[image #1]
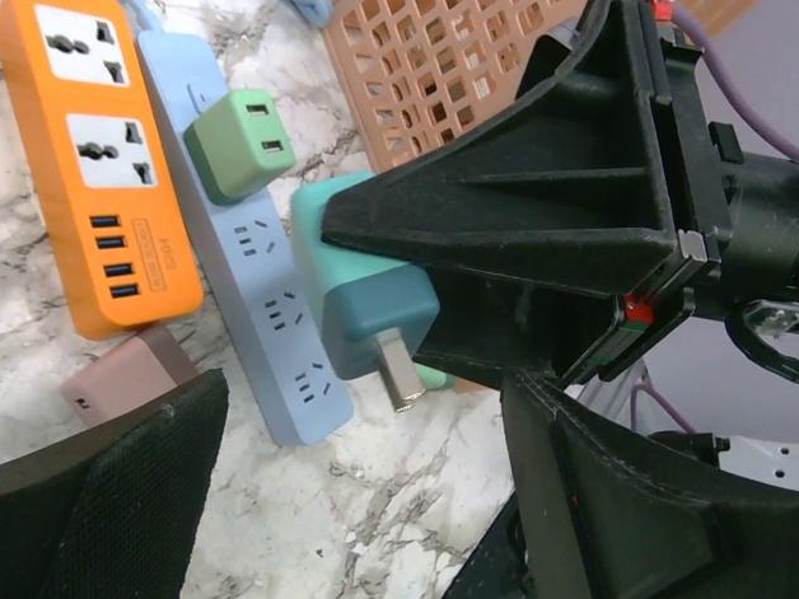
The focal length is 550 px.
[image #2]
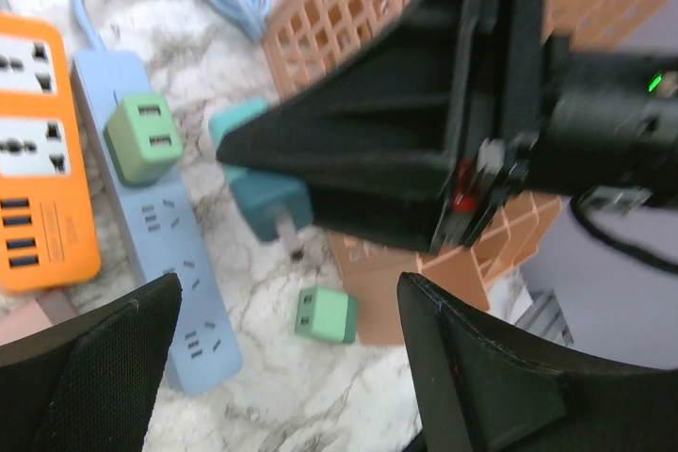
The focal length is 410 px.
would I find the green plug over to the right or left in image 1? left
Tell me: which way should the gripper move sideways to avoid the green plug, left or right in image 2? right
